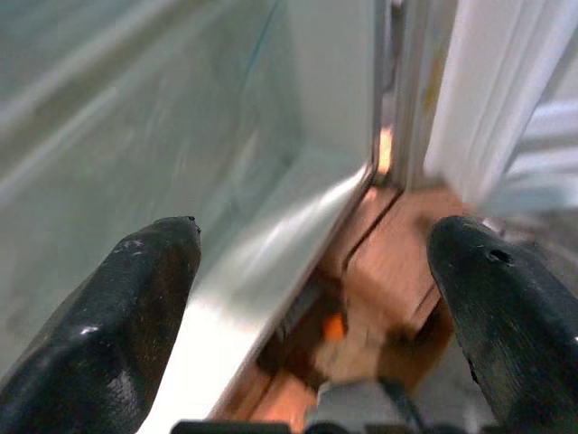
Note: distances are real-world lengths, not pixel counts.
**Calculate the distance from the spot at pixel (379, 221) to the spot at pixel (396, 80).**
about 18.3 centimeters

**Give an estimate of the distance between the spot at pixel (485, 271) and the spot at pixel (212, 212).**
about 31.6 centimeters

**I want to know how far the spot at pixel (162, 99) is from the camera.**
about 25.4 centimeters

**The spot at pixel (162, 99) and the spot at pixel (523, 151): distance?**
about 26.2 centimeters

